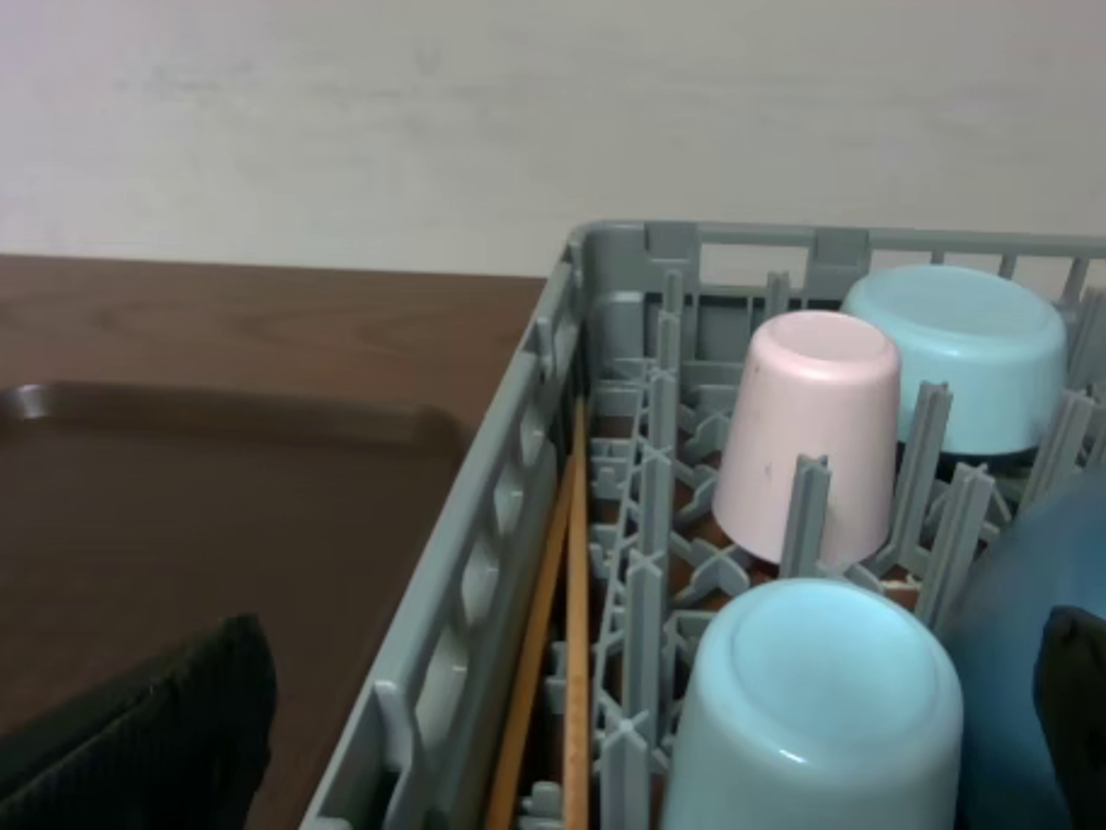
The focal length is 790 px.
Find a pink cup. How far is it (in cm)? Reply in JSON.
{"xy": [819, 398], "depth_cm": 28.4}
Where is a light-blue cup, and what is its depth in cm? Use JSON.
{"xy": [819, 734], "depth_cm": 15.4}
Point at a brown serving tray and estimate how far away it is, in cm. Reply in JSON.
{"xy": [102, 514], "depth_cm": 37.1}
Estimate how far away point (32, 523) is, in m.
0.364
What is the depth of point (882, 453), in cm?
30.1
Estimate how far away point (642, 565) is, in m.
0.220
